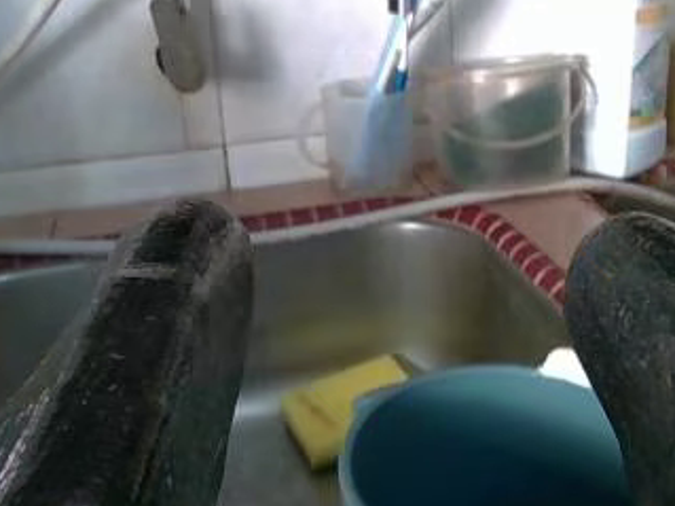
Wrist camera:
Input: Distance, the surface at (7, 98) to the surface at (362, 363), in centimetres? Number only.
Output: 32.8
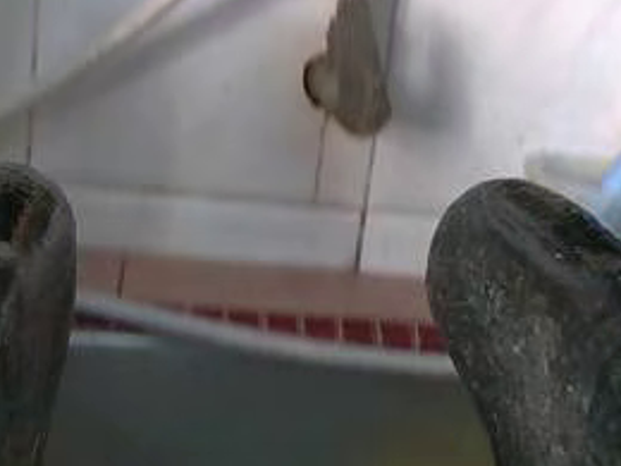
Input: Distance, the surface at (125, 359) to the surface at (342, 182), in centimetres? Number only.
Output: 16.0
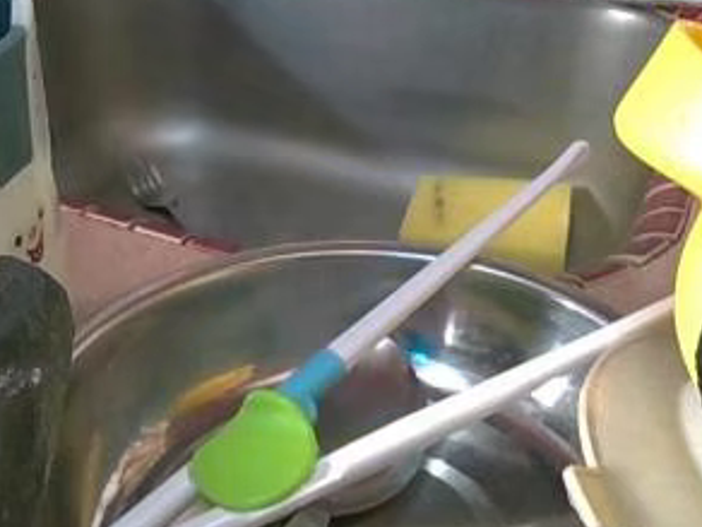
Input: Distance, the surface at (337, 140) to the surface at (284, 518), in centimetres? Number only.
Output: 45.7
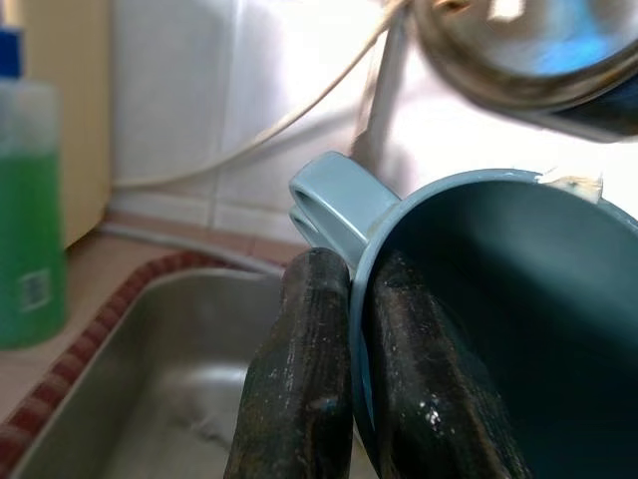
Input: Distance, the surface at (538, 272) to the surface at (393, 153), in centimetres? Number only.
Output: 39.7
